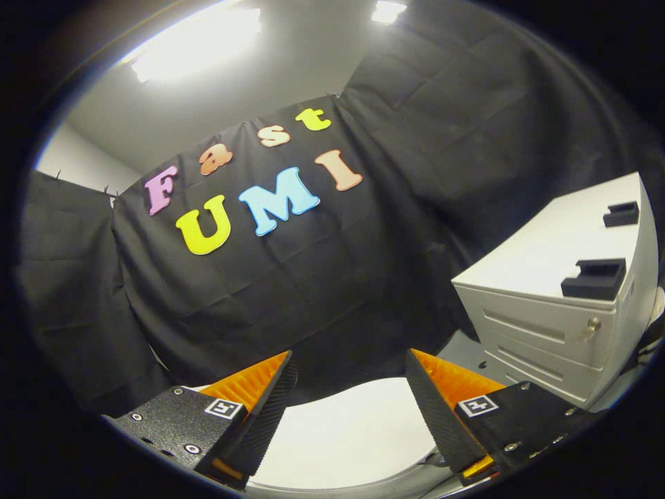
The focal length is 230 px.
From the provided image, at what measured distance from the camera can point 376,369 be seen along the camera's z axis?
89.4 cm

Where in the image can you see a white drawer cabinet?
[563, 312]

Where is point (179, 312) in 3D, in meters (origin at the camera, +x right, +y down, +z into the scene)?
(-0.753, 0.333, 0.883)

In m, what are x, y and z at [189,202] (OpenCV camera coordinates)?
(-0.800, -0.306, 1.059)

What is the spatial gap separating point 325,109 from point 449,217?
1156 millimetres

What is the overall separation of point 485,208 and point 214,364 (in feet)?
4.79

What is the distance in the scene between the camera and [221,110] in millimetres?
1293

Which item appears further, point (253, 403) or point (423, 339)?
point (423, 339)

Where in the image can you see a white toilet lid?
[348,436]

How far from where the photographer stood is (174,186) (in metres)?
1.07

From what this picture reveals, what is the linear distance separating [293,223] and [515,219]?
3.236 feet

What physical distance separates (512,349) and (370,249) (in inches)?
31.64

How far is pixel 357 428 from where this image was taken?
26.9cm

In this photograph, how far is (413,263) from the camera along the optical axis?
41.54 inches

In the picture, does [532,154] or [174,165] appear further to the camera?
[174,165]

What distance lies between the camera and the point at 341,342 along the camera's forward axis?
913 millimetres

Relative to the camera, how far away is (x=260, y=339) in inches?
34.89

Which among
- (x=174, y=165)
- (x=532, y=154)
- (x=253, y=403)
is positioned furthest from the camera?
(x=174, y=165)

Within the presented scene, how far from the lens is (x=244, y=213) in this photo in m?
1.05
